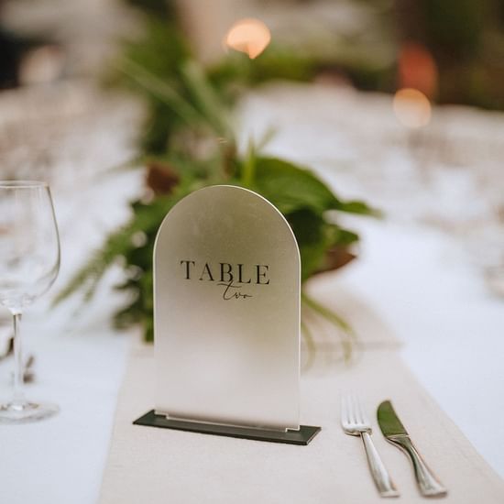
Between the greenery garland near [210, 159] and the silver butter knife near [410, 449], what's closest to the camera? That's the silver butter knife.
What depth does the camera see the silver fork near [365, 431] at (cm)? It's roughly 96.4 centimetres from the lens.
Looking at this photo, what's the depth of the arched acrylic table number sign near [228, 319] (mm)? Roughly 969 millimetres from the viewpoint.
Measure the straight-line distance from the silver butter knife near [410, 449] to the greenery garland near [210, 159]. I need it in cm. Around 69.6 centimetres.
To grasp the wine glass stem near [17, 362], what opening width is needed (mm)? Something like 7 millimetres.
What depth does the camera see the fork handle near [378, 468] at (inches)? About 34.9 inches from the camera.
